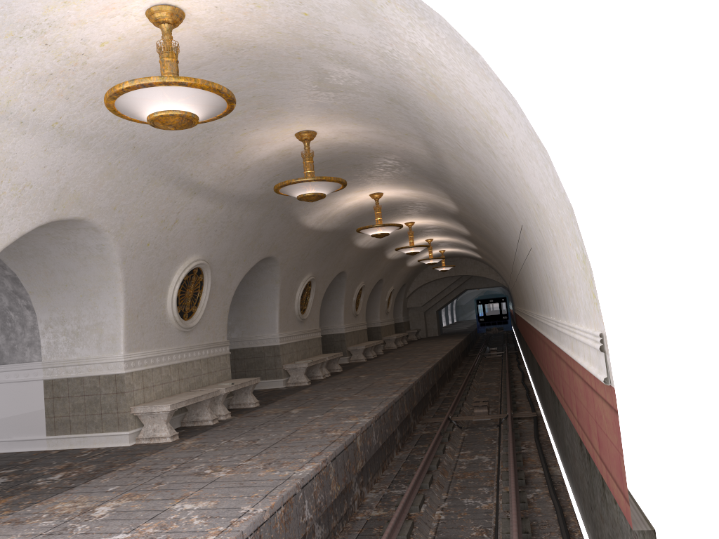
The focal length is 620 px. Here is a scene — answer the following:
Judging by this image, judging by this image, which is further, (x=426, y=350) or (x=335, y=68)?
(x=426, y=350)

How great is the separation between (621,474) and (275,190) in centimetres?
619

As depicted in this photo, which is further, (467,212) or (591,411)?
(467,212)

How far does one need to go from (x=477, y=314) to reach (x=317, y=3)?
36543mm

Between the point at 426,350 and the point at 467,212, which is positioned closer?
the point at 467,212

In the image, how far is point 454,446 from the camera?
11.5 meters

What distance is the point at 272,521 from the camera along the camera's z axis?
4.94 m

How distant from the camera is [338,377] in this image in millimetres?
15464

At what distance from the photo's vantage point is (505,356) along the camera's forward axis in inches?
1097

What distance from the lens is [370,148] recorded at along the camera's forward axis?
9400mm

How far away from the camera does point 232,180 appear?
9.28m

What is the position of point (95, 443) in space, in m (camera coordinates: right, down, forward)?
(-3.60, 2.38, 8.51)

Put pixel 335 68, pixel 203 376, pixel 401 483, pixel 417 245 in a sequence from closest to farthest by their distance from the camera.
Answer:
pixel 335 68 < pixel 401 483 < pixel 203 376 < pixel 417 245

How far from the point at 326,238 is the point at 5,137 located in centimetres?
997

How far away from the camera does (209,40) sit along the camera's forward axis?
5.57m

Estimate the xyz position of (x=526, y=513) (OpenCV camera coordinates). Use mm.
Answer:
(1939, 2838, 7242)

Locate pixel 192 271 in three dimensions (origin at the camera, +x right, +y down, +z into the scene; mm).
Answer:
(-2822, 30, 10494)

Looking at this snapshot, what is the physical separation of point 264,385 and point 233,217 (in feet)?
17.5

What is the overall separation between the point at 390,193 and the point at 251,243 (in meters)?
3.37

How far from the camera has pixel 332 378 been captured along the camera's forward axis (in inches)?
600

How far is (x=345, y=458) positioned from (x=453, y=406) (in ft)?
25.2

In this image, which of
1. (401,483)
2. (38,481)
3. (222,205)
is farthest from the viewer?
(222,205)

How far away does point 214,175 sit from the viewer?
8.78 m
